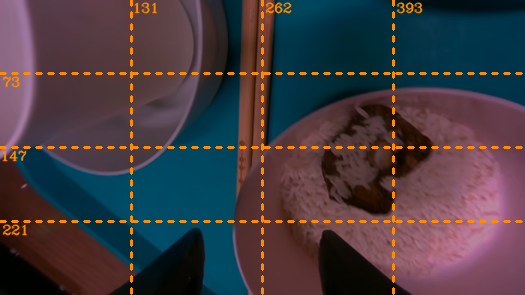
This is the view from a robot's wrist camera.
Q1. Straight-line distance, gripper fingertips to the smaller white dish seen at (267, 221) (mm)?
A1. Around 27 millimeters

